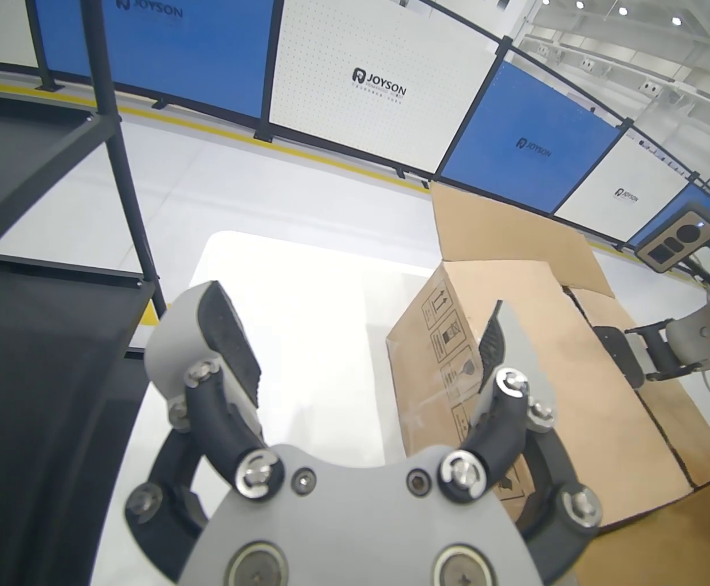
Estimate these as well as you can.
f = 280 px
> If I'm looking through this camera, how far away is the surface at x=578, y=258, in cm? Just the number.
38.1
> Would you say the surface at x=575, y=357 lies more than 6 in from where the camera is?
yep
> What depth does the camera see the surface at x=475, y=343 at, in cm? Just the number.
23.2
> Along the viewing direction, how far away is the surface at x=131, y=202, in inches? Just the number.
18.3
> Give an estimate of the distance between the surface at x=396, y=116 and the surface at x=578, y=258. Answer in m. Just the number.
2.115
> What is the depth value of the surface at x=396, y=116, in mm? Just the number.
2045
